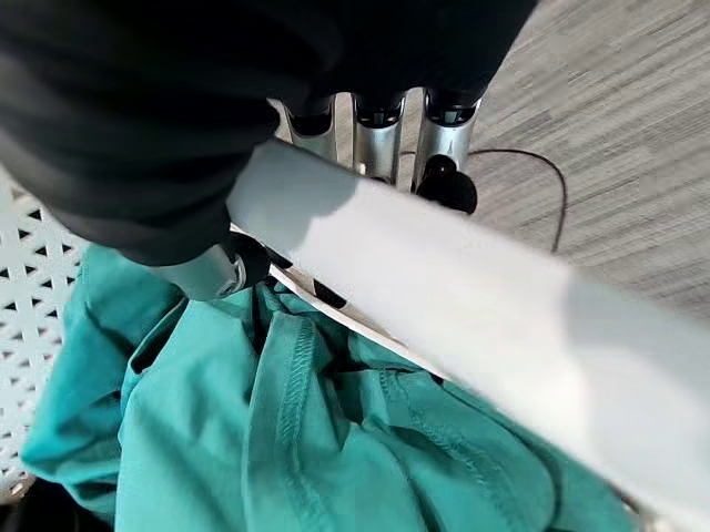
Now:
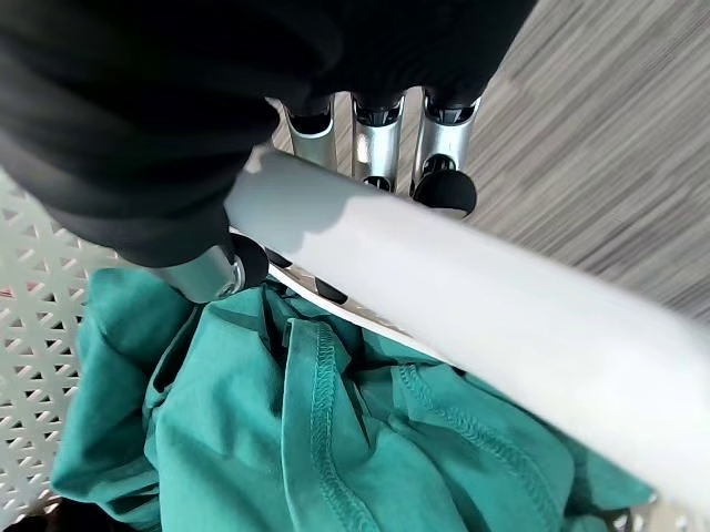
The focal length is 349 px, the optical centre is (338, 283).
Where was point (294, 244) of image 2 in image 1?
moved
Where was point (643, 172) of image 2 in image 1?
out of view
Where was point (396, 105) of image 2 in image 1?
on the gripper
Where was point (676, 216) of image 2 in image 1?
out of view
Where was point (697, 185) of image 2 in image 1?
out of view
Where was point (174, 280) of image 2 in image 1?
on the gripper
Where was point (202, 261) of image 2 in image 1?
on the gripper
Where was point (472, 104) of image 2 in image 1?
on the gripper
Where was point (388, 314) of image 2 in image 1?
moved
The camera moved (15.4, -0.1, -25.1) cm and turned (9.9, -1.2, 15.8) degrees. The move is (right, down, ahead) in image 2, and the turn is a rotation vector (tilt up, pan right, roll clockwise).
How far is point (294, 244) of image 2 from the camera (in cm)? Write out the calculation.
In image 1: it moved, so can't triangulate
Depth by eye ≈ 8.9 cm
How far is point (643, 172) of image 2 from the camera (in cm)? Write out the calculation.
In image 1: out of view, so can't triangulate
Depth by eye ≈ 66.2 cm
